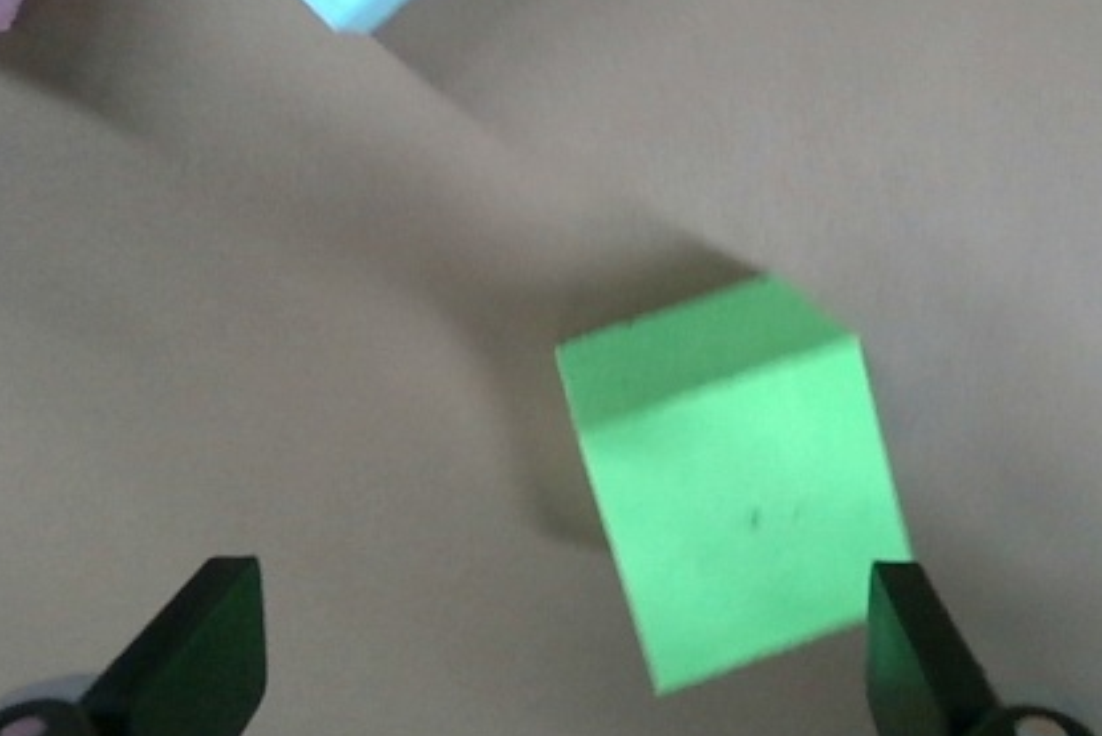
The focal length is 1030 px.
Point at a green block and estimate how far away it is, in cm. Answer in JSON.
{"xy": [723, 410], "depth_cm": 20.4}
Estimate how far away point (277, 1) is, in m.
0.23
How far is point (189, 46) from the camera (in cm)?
23.3
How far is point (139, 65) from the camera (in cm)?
23.2
